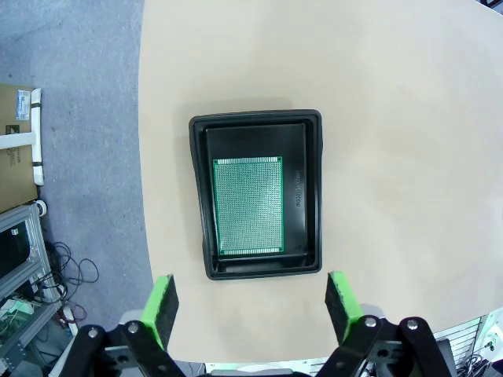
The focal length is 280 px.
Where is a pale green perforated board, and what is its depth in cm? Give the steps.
Position in the image: (248, 184)
Edges: (247, 158), (251, 253)
Apparent span = √((251 − 247)² + (253 − 158)²) = 95 px
Real span ≈ 11.7 cm
Depth = focal length × real span ÷ apparent span = 280 × 11.7 ÷ 95 = 34.5 cm
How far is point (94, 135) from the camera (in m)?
1.134
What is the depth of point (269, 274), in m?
0.327
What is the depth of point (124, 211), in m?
1.221
